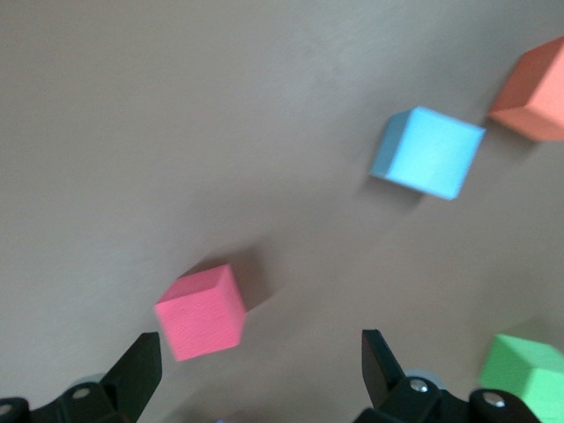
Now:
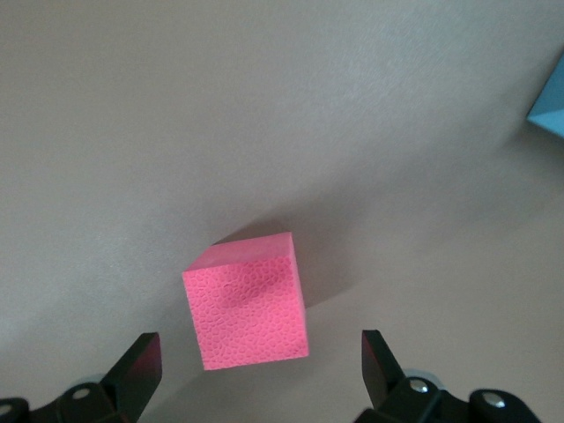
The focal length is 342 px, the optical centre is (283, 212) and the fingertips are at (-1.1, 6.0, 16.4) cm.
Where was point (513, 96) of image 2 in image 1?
[358, 159]
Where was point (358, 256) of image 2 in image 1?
[275, 274]
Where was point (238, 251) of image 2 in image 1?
[191, 284]
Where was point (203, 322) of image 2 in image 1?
[171, 332]
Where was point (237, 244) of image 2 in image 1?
[192, 277]
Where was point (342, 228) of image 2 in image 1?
[263, 257]
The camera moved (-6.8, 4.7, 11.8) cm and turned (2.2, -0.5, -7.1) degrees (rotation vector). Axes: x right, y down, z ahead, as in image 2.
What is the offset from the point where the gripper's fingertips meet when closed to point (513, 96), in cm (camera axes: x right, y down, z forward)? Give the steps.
Match in image 1: (358, 159)
Lens distortion: small
Without the rotation = (358, 159) rotated by (-2.2, 0.5, 7.1) degrees = (366, 182)
Parallax in x = 366 − 513 = -147 px
Pixels from centre = 366 − 283 = 83 px
Depth = (focal length × move right − pixels from centre × move ahead) ÷ parallax = (342 × (-6.8) − 83 × 11.8) ÷ (-147) = (-2325.6 − 979.4) ÷ (-147) = -3305 ÷ (-147) = 22.5 cm
Right of the camera ≈ 15.3 cm
Down from the camera ≈ -7.8 cm
Offset = (right, down, depth) − fingertips = (15.3, -7.8, 22.5) − (-1.1, 6.0, 16.4) = (16.4, -13.8, 6.1) cm
Would closing now pinch that exact spot? no
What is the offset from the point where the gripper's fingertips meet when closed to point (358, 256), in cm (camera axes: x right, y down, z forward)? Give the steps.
Match in image 1: (275, 274)
Lens distortion: small
Without the rotation = (275, 274) rotated by (-2.2, 0.5, 7.1) degrees = (269, 286)
Parallax in x = 269 − 358 = -89 px
Pixels from centre = 269 − 283 = -14 px
Depth = (focal length × move right − pixels from centre × move ahead) ÷ parallax = (342 × (-6.8) − (-14) × 11.8) ÷ (-89) = (-2325.6 − (-165.2)) ÷ (-89) = -2160.4 ÷ (-89) = 24.3 cm
Right of the camera = (x − centre x) × depth ÷ focal length = (358 − 283) × 24.3 ÷ 342 = 5.3 cm
Down from the camera = (y − centre y) × depth ÷ focal length = (256 − 212) × 24.3 ÷ 342 = 3.1 cm
Offset = (right, down, depth) − fingertips = (5.3, 3.1, 24.3) − (-1.1, 6.0, 16.4) = (6.4, -2.9, 7.9) cm
Would closing now pinch that exact spot? no
